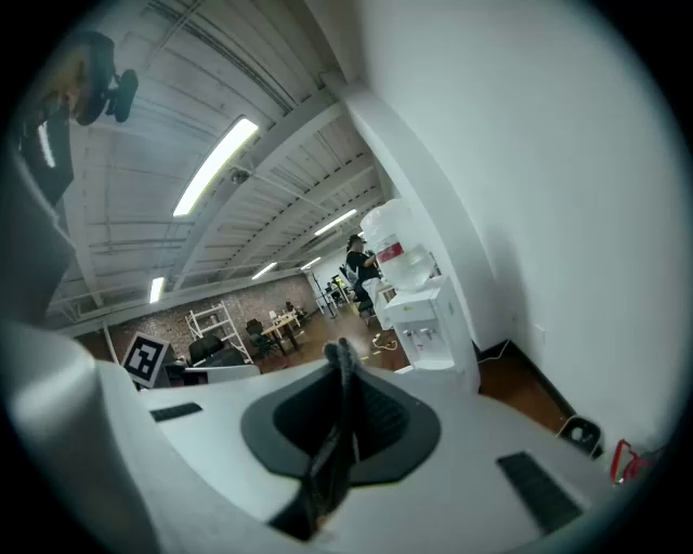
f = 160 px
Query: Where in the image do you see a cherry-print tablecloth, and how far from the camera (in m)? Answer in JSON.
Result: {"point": null, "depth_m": null}
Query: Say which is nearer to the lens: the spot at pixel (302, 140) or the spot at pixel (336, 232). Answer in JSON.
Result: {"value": "spot at pixel (302, 140)"}
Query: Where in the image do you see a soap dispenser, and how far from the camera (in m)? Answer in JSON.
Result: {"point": null, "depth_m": null}
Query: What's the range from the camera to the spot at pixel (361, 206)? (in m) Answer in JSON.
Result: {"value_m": 4.03}
